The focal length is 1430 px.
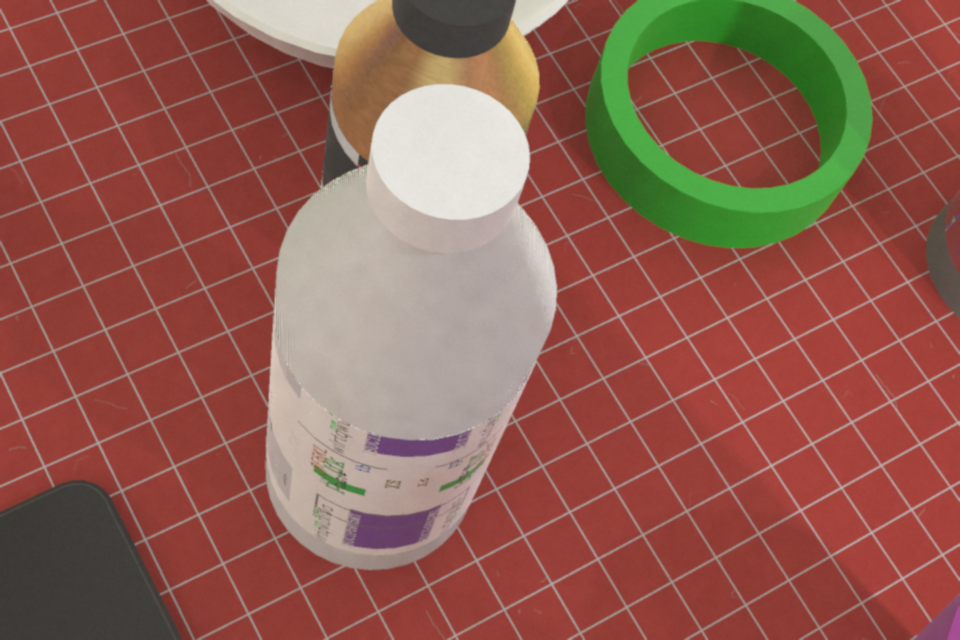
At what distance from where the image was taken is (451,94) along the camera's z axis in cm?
27.4

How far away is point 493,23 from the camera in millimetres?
342

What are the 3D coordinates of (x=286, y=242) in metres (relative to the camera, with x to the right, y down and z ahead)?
(-0.042, -0.017, 0.313)

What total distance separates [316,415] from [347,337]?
0.04 meters

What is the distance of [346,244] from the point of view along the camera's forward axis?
290 mm

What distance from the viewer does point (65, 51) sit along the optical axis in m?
0.47

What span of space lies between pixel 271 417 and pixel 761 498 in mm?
160

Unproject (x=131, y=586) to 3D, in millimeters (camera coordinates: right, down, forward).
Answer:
(-95, 73, 391)

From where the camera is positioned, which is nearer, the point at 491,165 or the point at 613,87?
the point at 491,165

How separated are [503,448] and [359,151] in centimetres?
10.7

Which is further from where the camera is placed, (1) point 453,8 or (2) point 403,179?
(1) point 453,8

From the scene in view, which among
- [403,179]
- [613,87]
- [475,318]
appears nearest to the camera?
[403,179]

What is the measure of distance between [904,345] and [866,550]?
7.4cm

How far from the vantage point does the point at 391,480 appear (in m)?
0.34

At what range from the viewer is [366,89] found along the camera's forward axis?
14.39 inches

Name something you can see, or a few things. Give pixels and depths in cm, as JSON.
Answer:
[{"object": "bottle", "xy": [405, 331], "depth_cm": 29.1}]

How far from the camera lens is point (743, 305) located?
469 millimetres

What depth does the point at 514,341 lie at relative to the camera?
0.30 m
